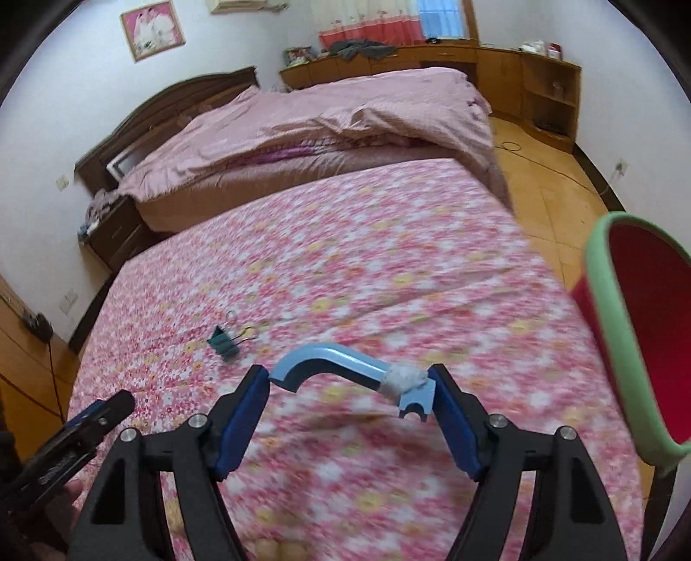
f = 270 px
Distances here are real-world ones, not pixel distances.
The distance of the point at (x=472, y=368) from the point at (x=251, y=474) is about 0.145 m.
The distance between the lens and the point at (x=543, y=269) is 0.161 m.
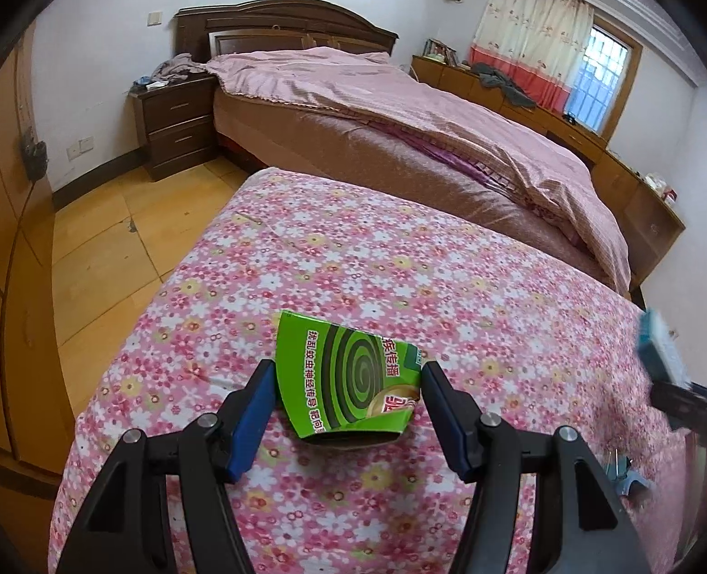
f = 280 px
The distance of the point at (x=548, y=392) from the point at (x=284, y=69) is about 1.622 m.
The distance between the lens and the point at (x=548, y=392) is 0.140 m.
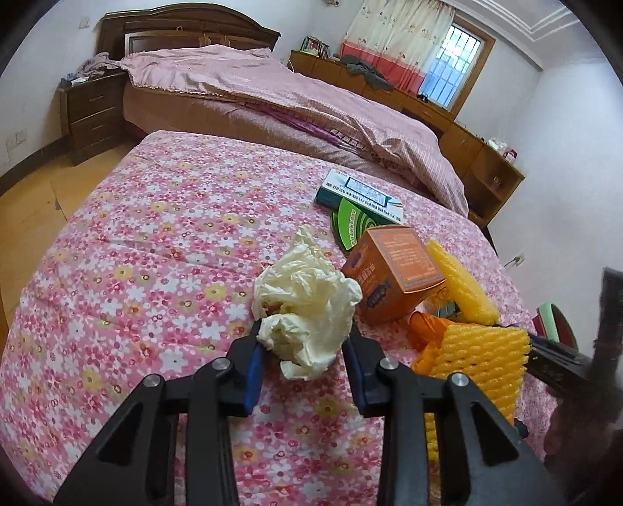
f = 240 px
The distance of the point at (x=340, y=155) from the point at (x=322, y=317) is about 0.710 m.
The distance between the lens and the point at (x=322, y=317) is 0.096 m.
